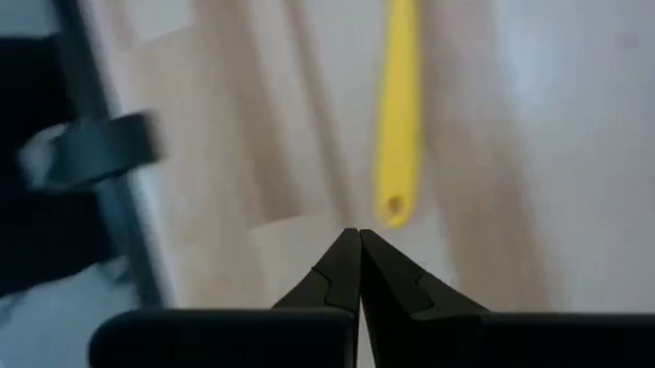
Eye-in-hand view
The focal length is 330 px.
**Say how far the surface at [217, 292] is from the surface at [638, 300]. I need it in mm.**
185 millimeters.

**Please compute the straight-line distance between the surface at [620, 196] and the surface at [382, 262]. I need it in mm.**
119 millimeters.

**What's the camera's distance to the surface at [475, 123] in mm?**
141 millimeters.

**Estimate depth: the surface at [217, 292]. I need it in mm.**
168 millimeters.

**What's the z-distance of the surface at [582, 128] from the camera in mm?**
134 millimeters.

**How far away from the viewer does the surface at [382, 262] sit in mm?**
79 millimeters.

